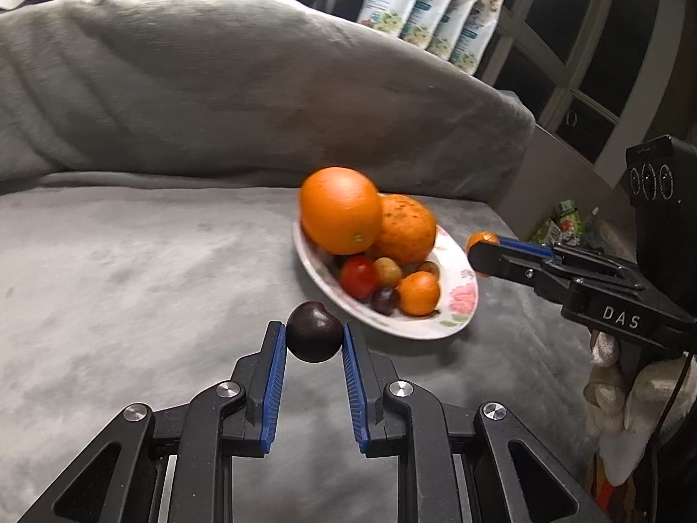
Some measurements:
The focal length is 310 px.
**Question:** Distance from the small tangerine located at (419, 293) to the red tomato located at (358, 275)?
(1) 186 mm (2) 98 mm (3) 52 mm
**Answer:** 3

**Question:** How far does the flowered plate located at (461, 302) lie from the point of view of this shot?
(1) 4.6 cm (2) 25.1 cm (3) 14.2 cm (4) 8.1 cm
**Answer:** 2

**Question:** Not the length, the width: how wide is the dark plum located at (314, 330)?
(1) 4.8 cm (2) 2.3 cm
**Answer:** 2

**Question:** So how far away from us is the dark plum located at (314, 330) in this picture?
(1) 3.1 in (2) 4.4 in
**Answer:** 2

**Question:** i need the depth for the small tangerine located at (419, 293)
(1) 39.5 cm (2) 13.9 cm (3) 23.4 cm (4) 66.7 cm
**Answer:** 3

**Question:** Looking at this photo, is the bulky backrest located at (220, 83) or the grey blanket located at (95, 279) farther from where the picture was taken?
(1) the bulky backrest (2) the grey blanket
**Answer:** 1

